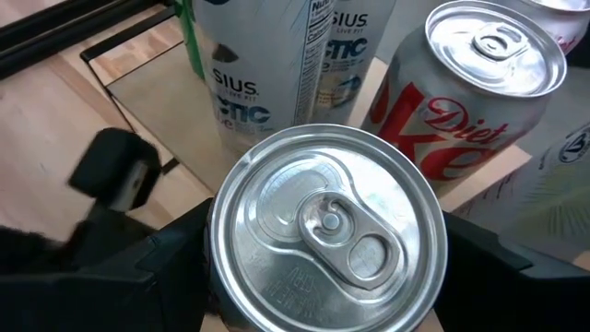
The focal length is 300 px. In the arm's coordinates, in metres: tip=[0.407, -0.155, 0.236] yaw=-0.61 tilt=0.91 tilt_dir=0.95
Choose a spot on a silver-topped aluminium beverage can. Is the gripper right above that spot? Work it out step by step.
Silver-topped aluminium beverage can: at (328, 226)
Going straight down, the gripper lands at: (322, 214)
Offset right in the picture ≈ -0.003 m
Offset up in the picture ≈ -0.017 m
Picture right, in the arm's axes = (cos(yaw), sin(yaw)) = (cos(-0.61), sin(-0.61)) = (0.820, -0.573)
Picture up, in the arm's axes = (-sin(yaw), cos(yaw)) = (0.573, 0.820)
Move = offset right × picture right + offset up × picture up = -0.003 × (0.820, -0.573) + (-0.017) × (0.573, 0.820) = (-0.012, -0.012) m
New position = tip + move = (0.407, -0.155) + (-0.012, -0.012) = (0.395, -0.167) m
Length of the move = √((-0.012)² + (-0.012)²) = 0.017 m
Lined up (within 0.02 m)? 0.017 < 0.02, so yes
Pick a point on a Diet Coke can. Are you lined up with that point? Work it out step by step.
Diet Coke can: at (470, 83)
Going straight down, the gripper lands at: (322, 214)
Offset right in the picture ≈ 0.050 m
Offset up in the picture ≈ 0.038 m
Picture right, in the arm's axes = (cos(yaw), sin(yaw)) = (cos(-0.61), sin(-0.61)) = (0.820, -0.573)
Picture up, in the arm's axes = (-sin(yaw), cos(yaw)) = (0.573, 0.820)
Move = offset right × picture right + offset up × picture up = 0.050 × (0.820, -0.573) + 0.038 × (0.573, 0.820) = (0.063, 0.003) m
New position = tip + move = (0.407, -0.155) + (0.063, 0.003) = (0.470, -0.152) m
Length of the move = √(0.063² + 0.003²) = 0.063 m
Lined up (within 0.02 m)? 0.063 ≥ 0.02, so no
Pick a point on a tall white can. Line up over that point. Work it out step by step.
Tall white can: at (267, 64)
Going straight down, the gripper lands at: (322, 214)
Offset right in the picture ≈ -0.021 m
Offset up in the picture ≈ 0.046 m
Picture right, in the arm's axes = (cos(yaw), sin(yaw)) = (cos(-0.61), sin(-0.61)) = (0.820, -0.573)
Picture up, in the arm's axes = (-sin(yaw), cos(yaw)) = (0.573, 0.820)
Move = offset right × picture right + offset up × picture up = -0.021 × (0.820, -0.573) + 0.046 × (0.573, 0.820) = (0.009, 0.050) m
New position = tip + move = (0.407, -0.155) + (0.009, 0.050) = (0.416, -0.105) m
Length of the move = √(0.009² + 0.050²) = 0.051 m
Already lined up (within 0.02 m)? 0.051 ≥ 0.02, so no
